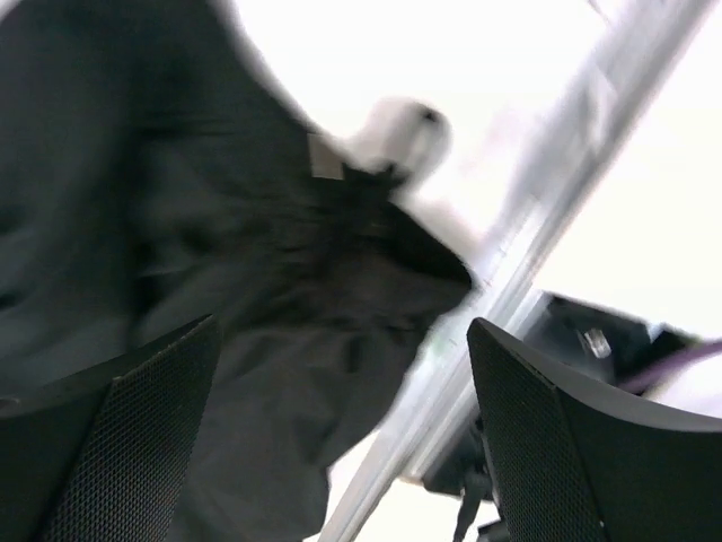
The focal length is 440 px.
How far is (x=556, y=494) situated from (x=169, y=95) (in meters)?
0.21

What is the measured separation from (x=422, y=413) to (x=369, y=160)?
0.635ft

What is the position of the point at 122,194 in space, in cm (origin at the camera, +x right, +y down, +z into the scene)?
(-11.6, -4.0, 21.2)

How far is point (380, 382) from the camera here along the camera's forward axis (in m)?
0.26

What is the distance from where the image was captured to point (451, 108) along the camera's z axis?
0.20m

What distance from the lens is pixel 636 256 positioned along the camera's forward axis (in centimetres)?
24.1

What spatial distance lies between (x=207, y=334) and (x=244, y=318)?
11.0 centimetres

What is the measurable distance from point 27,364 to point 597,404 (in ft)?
0.88

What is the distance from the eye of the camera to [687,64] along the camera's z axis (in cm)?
19.0

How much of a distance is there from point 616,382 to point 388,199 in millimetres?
198

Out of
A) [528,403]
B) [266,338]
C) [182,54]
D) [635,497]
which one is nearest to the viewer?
[635,497]

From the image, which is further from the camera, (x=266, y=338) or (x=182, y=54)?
(x=266, y=338)

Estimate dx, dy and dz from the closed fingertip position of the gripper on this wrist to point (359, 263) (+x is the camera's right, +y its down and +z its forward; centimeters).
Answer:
(0.5, -2.4, 9.0)

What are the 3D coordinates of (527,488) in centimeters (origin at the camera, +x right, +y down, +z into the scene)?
(3.7, 4.7, 9.9)

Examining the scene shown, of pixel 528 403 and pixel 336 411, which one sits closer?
pixel 528 403

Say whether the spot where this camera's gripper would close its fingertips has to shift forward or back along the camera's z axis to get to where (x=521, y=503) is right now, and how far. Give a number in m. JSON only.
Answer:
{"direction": "back", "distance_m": 0.048}

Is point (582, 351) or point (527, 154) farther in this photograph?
point (582, 351)

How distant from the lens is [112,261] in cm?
22.1

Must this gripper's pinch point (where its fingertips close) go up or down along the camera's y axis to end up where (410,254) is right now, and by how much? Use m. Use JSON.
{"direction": "up", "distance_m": 0.029}

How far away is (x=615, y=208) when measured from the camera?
22.6 centimetres

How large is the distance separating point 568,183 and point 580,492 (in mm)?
190

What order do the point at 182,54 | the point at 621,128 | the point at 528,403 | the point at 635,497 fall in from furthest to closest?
the point at 621,128, the point at 182,54, the point at 528,403, the point at 635,497

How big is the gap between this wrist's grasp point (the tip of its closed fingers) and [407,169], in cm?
10.2

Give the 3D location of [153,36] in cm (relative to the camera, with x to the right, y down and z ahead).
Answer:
(-8.7, -10.1, 18.2)

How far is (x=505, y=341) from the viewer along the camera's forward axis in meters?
0.12

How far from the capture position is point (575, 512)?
0.08m

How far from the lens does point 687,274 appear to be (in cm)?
24.7
